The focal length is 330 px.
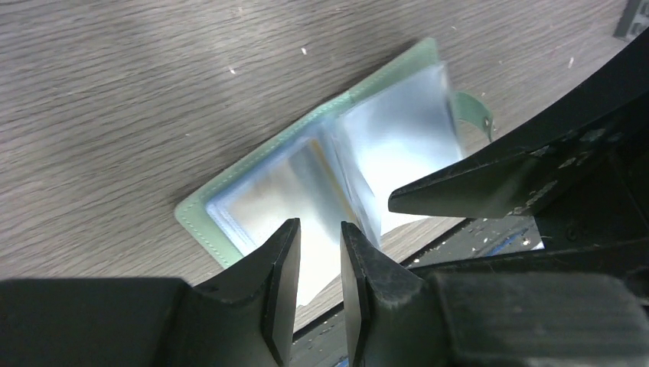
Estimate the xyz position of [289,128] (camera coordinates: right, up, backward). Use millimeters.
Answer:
(-17, 27, -161)

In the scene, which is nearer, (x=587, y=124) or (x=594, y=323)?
(x=594, y=323)

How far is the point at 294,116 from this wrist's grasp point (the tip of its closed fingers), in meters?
0.054

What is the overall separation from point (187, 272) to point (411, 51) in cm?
16.5

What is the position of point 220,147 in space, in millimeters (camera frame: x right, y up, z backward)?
(-47, 16, -149)

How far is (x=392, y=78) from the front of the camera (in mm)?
178

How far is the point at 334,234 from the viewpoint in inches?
7.93

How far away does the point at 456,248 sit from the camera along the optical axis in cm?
29.7

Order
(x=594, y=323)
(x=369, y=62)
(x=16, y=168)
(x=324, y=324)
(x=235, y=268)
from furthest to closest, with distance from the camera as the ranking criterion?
(x=324, y=324) > (x=369, y=62) > (x=16, y=168) > (x=235, y=268) > (x=594, y=323)

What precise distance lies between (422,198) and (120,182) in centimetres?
13.2

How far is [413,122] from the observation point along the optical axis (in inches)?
7.38

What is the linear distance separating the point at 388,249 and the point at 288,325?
0.157 m

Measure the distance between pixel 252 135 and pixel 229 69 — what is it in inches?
1.22

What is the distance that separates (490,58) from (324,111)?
13.2 centimetres

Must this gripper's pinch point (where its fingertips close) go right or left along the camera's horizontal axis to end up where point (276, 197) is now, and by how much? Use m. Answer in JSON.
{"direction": "left", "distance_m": 0.022}

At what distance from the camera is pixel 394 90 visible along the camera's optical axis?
0.580ft

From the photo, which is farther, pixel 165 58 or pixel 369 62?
pixel 369 62

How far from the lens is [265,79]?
14.7cm

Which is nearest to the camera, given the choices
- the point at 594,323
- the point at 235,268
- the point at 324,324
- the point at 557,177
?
the point at 594,323

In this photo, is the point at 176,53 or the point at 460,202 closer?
the point at 176,53

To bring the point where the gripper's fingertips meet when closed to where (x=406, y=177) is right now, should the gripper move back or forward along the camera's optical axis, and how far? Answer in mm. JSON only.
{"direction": "forward", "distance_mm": 51}

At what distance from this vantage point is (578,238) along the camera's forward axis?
0.472 feet

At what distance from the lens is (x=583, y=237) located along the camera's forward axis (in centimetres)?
14.1

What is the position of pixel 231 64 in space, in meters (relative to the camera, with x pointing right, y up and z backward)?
(-0.039, 0.050, -0.137)

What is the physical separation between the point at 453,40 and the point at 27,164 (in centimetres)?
21.4

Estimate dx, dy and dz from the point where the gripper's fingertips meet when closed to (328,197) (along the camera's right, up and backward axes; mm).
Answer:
(6, 11, -37)

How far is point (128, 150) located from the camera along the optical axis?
0.130 m
